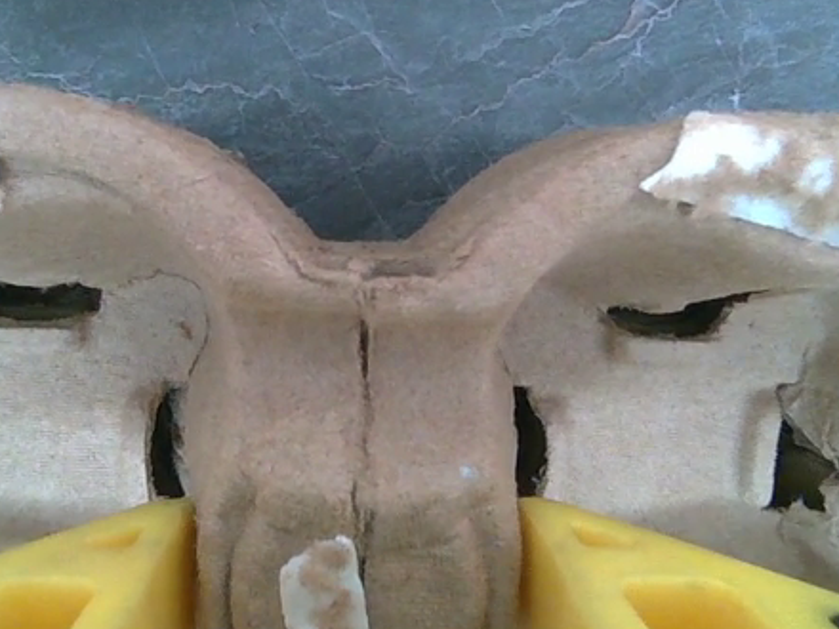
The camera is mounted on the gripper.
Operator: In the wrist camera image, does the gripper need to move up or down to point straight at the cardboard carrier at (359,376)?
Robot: Up
